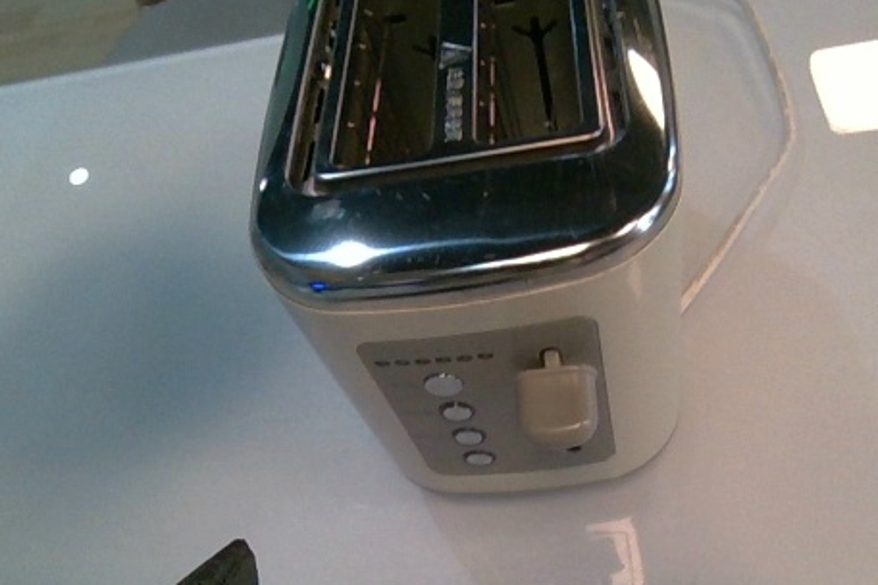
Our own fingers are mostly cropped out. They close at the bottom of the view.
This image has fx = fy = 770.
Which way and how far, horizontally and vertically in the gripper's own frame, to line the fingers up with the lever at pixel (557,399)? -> 0.008m to the right, 0.062m down
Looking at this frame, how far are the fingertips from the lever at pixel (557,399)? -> around 0.165m
